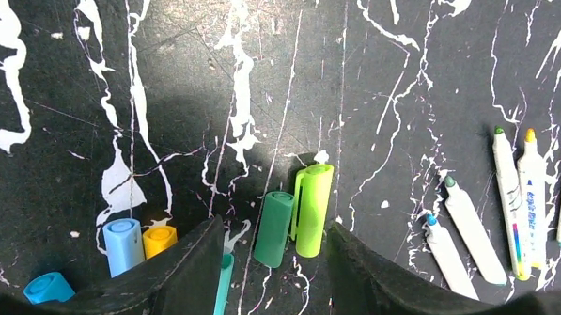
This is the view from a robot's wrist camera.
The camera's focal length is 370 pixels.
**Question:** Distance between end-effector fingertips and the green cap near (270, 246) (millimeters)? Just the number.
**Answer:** 11

